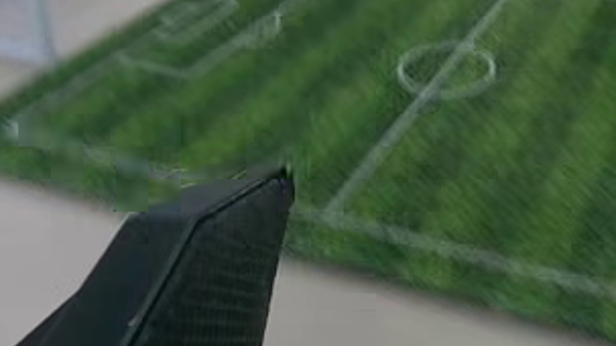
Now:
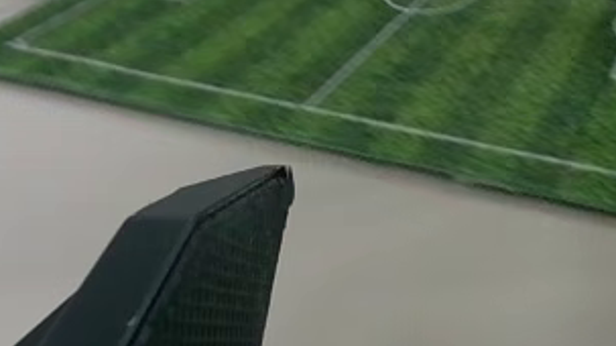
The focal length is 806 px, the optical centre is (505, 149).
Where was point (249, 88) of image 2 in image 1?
hidden
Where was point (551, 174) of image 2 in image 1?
[593, 302]
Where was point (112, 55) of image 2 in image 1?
[114, 144]
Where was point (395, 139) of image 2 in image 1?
[423, 256]
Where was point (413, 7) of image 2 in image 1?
[431, 88]
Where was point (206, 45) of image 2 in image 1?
[214, 133]
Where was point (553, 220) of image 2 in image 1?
out of view
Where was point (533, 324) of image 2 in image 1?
out of view
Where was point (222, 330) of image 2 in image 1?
on the gripper
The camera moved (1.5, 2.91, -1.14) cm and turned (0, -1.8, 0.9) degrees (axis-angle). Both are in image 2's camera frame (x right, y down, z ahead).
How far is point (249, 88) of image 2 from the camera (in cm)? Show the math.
Same point in image 1: hidden, so can't triangulate
Depth by eye ≈ 22.7 cm
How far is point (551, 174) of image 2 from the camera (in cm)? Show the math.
Same point in image 1: (593, 302)
Lens distortion: small
Without the rotation = (593, 302) rotated by (0, 1.8, -0.9) degrees = (621, 301)
Shift in y = 301 - 174 = 127 px
Pixels from centre = 301 - 149 = 152 px
Depth = (focal length · move down - pixels from centre · move ahead) / shift = (806 · 2.91 - 152 · (-1.14)) / 127 = (2345.46 - (-173.28)) / 127 = 2518.74 / 127 = 19.8 cm
